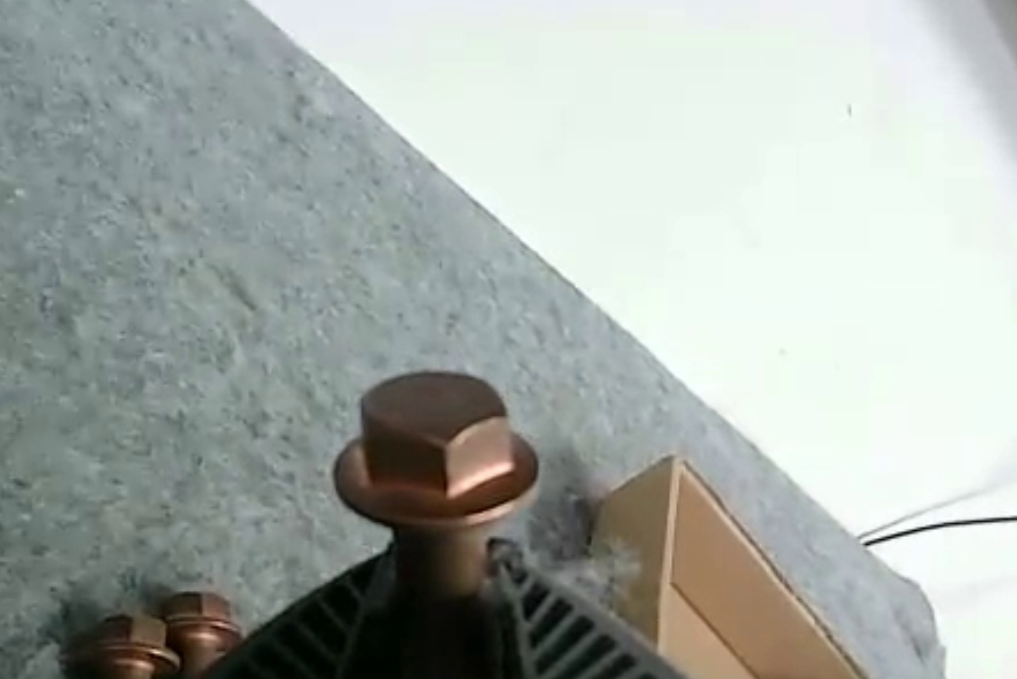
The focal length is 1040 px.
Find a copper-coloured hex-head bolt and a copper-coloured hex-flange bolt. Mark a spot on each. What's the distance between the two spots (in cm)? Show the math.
Copper-coloured hex-head bolt: pixel (125, 652), depth ≈ 20.0 cm
Copper-coloured hex-flange bolt: pixel (205, 631), depth ≈ 21.6 cm
Gap in the image plane ≈ 1.1 cm
Depth gap = 21.6 - 20.0 = 1.6 cm
Total distance = √(gap in the image plane² + depth gap²) = √(1.1² + 1.6²) = 1.9 cm
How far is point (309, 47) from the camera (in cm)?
41.9
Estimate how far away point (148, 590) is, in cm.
22.6
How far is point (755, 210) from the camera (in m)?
0.496
